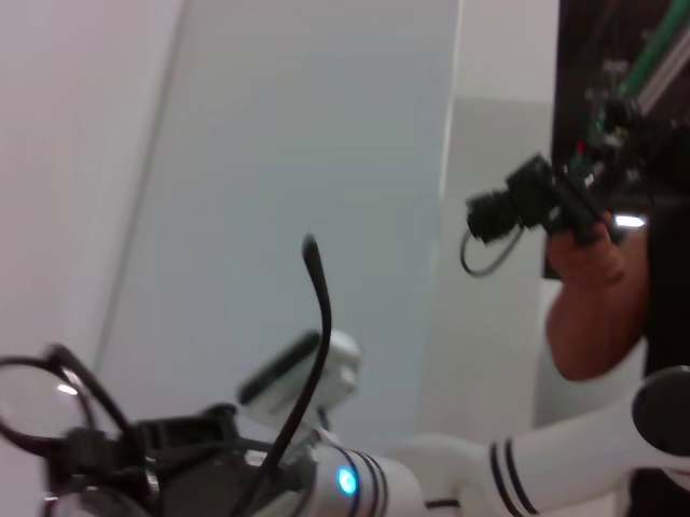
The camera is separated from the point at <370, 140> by 855 mm.
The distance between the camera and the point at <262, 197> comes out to 831 mm.
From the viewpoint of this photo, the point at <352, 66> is 887 mm away.
